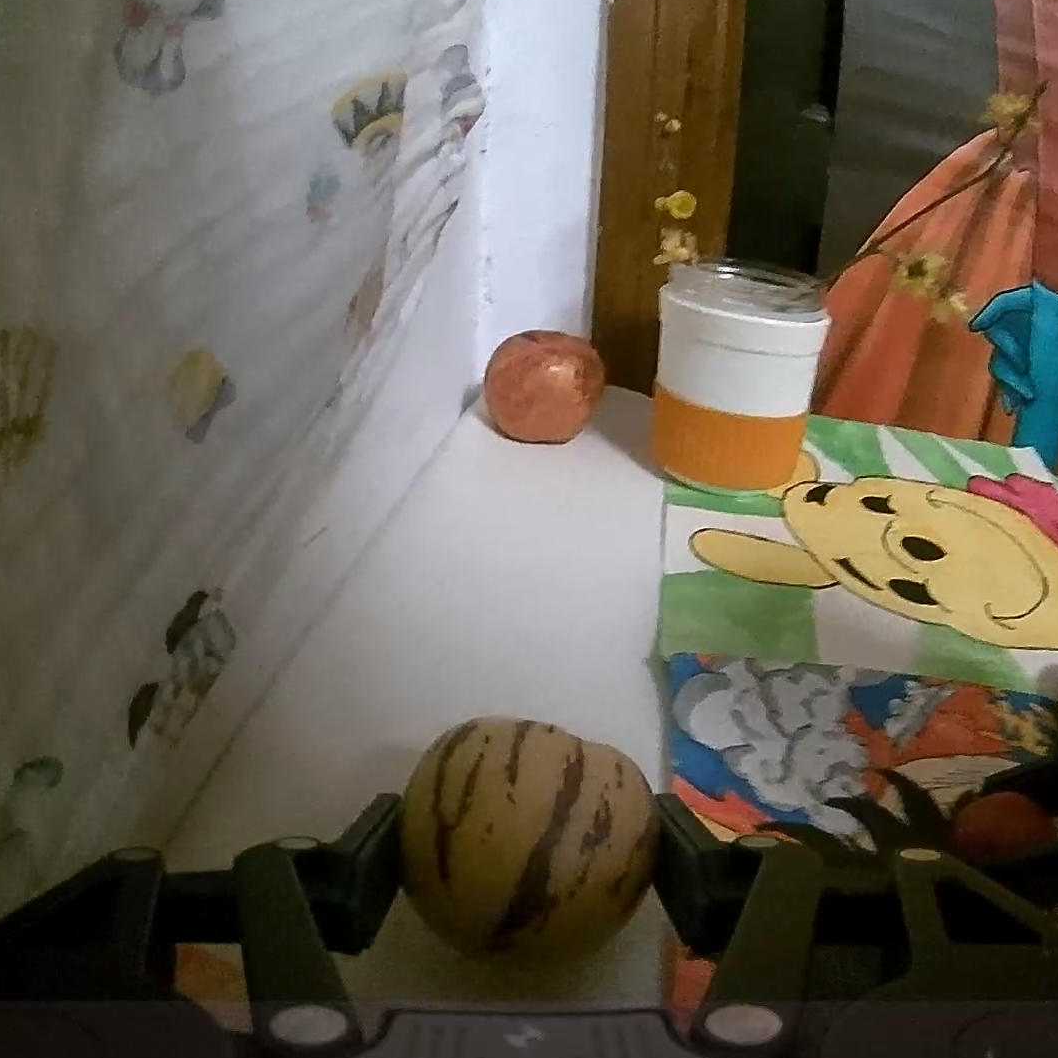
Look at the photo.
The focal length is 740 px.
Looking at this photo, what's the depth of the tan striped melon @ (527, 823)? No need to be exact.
12 cm
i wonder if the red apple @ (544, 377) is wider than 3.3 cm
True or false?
True
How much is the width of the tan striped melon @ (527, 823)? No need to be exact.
5 cm
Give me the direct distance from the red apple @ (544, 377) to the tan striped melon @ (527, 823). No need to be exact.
29 cm
